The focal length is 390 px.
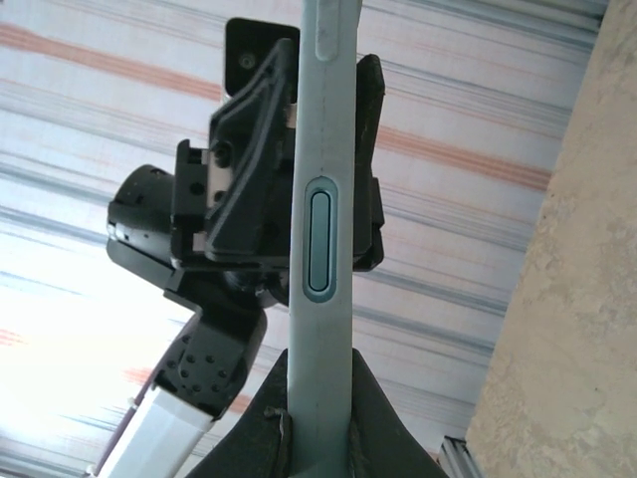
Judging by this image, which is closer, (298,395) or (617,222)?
(298,395)

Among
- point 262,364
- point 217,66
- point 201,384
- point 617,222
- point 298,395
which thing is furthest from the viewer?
point 262,364

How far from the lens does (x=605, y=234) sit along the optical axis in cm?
43.2

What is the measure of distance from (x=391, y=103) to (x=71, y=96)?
54.7cm

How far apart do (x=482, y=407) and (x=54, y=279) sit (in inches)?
29.91

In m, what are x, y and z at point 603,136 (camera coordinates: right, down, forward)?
(0.357, -0.124, 0.482)

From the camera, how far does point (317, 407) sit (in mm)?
62

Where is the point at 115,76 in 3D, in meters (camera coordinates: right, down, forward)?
(-0.341, -0.273, 0.662)

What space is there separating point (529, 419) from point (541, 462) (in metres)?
0.051

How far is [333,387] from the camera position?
0.062 metres

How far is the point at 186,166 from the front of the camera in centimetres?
17.9

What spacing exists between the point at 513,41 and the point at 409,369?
0.570 meters

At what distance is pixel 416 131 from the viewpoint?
0.644 meters

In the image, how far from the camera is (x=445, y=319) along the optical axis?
0.676 meters

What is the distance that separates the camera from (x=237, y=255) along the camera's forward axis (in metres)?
0.165

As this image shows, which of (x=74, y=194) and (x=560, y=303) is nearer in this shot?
(x=560, y=303)

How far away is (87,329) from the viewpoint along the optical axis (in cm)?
71.0

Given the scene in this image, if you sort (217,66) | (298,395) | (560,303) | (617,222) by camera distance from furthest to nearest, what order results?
(217,66) → (560,303) → (617,222) → (298,395)

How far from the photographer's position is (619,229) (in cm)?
41.5

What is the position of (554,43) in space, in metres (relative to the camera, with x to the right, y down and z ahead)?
(0.379, -0.307, 0.616)

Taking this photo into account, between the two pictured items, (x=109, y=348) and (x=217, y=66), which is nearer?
(x=217, y=66)

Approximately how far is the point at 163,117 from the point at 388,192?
0.403 metres

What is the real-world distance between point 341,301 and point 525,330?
22.24 inches
